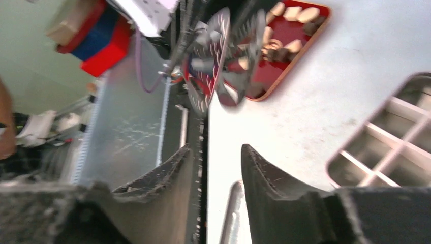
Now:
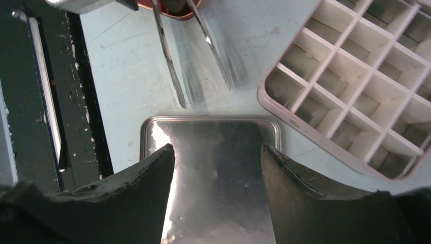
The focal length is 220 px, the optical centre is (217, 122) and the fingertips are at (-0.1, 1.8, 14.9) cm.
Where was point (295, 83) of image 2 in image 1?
[361, 169]
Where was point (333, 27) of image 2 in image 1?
[409, 119]
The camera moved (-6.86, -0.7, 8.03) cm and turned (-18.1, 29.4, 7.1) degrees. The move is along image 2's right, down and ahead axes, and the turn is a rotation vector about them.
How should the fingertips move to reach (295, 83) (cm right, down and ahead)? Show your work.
Match in image 1: (361, 169)
Lens distortion: small
Without the rotation = (361, 169) rotated by (18.1, -29.4, -7.1) degrees = (231, 87)
Disparity in x = 231 - 295 = -64 px
Pixels from centre = 231 - 217 = 14 px
Depth = (focal length × move right - pixels from centre × move ahead) / disparity = (220 × (-6.86) - 14 × 8.03) / (-64) = (-1509.2 - 112.42) / (-64) = -1621.62 / (-64) = 25.3 cm
Right of the camera = (x - centre x) × depth / focal length = (295 - 217) × 25.3 / 220 = 9.0 cm
Down from the camera = (y - centre y) × depth / focal length = (83 - 122) × 25.3 / 220 = -4.5 cm
Offset = (right, down, depth) - fingertips = (9.0, -4.5, 25.3) - (-0.1, 1.8, 14.9) = (9.1, -6.3, 10.4) cm
Would closing now pinch that exact spot? no
